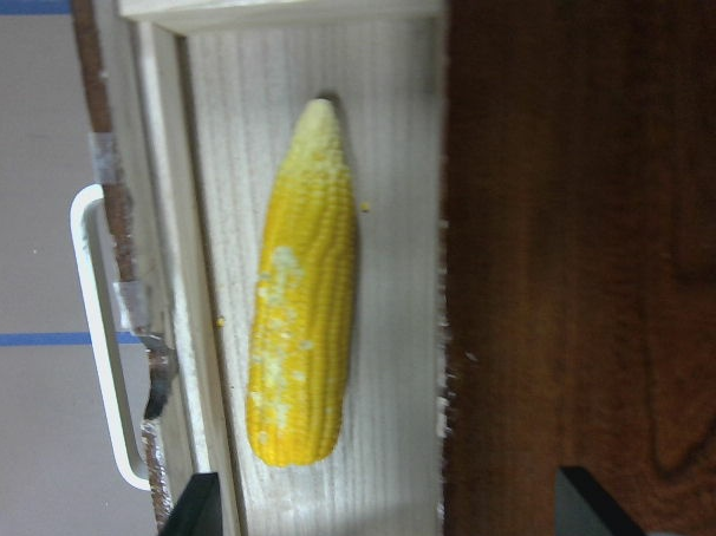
How far must the end effector travel sideways and vertically to aim directly at the handle at (90, 201)? Tell me briefly.
Adjust 13.7 centimeters to the left and 8.6 centimeters up.
Within 2 centimeters, is the end effector aimed at the corn at (305, 288)?
no
What advance is still needed to bring the fingertips level with the corn at (305, 288)? Tell me briefly.
10.7 centimeters forward.
How far must the jaws travel forward to reach the level of the handle at (90, 201)? Tell me briefly.
The handle at (90, 201): 11.8 centimeters.
